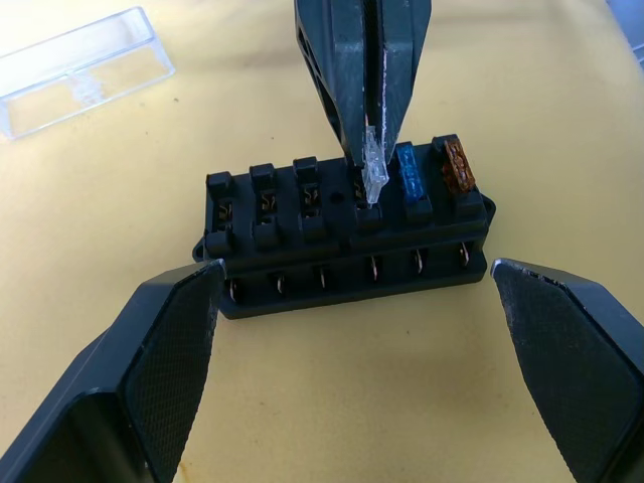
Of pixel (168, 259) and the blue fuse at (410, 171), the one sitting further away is pixel (168, 259).
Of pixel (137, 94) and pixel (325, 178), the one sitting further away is pixel (137, 94).
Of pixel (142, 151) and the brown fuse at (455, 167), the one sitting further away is pixel (142, 151).
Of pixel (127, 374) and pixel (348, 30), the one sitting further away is pixel (348, 30).
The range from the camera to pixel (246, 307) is 130 mm.
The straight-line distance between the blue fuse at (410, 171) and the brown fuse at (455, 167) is 14 mm.
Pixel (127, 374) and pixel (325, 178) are 92 mm apart.
